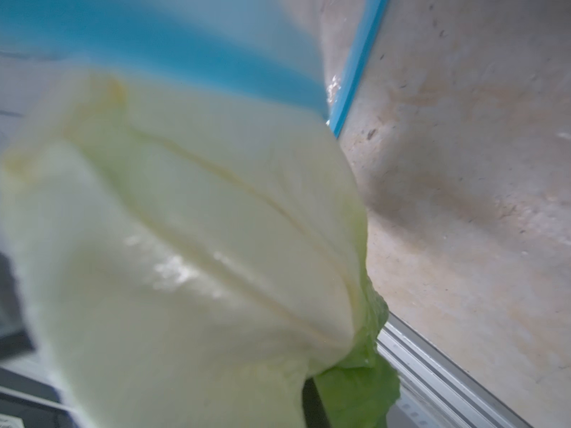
I want to know how far pixel <409, 399> is from the camera. Answer: 11.3 inches
I want to know how far pixel <402, 294> is from the camera. Answer: 8.8 inches
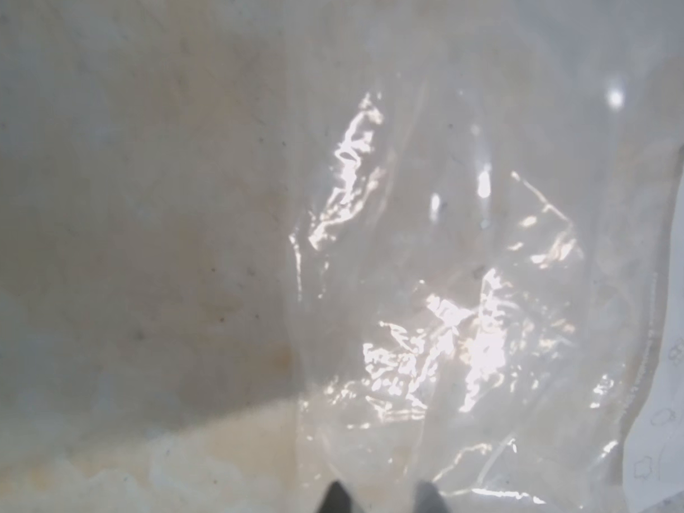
I want to know how far pixel <80, 391> is from the camera. Answer: 4.2 inches
I want to know how far pixel <363, 32> is from the camera. Answer: 3.8 inches
